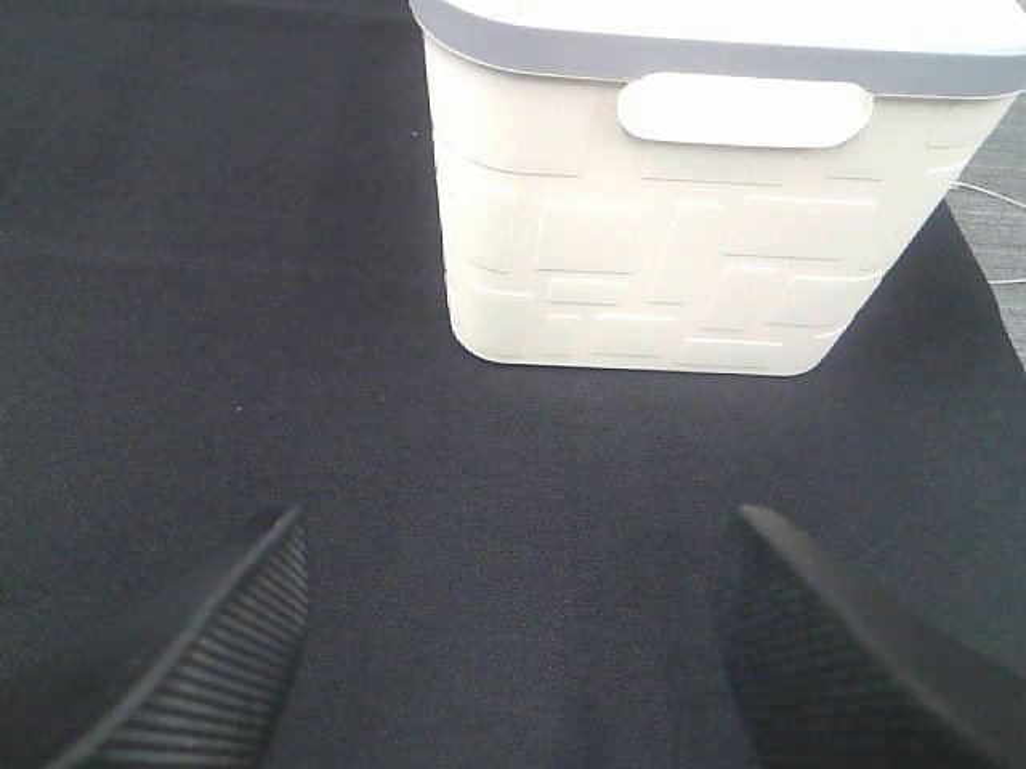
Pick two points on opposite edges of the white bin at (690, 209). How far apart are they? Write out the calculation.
True span: about 20.8 cm
Edges: (438, 188), (949, 188)
Span in the image = 949 - 438 = 511 px
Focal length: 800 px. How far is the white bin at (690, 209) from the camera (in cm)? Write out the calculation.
Distance = focal length * true span / span in the image = 800 * 20.8 / 511 = 32.6 cm
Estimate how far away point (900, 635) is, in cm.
8.3
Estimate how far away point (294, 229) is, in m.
0.503
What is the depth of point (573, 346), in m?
0.426
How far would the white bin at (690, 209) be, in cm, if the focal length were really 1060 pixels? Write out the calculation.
Distance = focal length * true span / span in the image = 1060 * 20.8 / 511 = 43.1 cm
